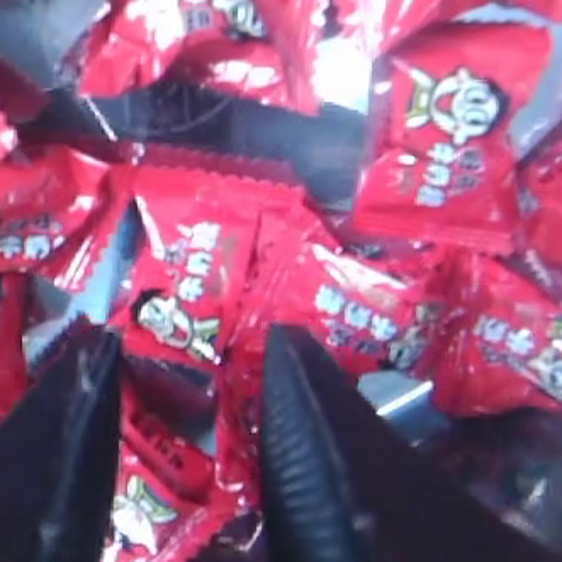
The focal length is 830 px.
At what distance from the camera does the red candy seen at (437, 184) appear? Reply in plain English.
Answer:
The z-distance from the camera to the red candy seen at (437, 184) is 14.1 cm.
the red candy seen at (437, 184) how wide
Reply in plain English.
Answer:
The estimated width of the red candy seen at (437, 184) is 2.1 cm.
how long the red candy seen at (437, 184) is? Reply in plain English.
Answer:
Measured along its longest side, the red candy seen at (437, 184) is about 3.8 cm.
